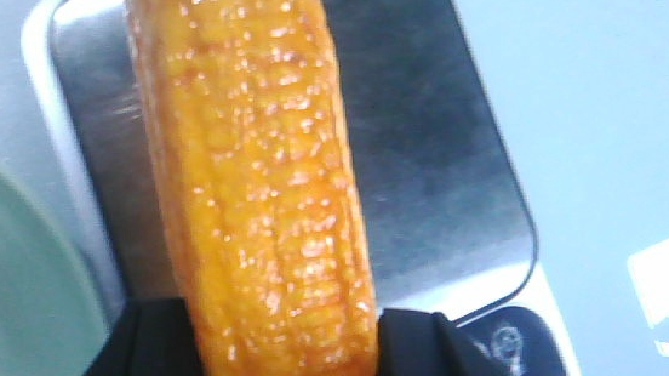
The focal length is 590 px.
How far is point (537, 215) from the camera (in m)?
0.258
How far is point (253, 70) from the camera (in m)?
0.096
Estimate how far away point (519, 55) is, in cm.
26.7
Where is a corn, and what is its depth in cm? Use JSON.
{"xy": [264, 217], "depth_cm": 9.4}
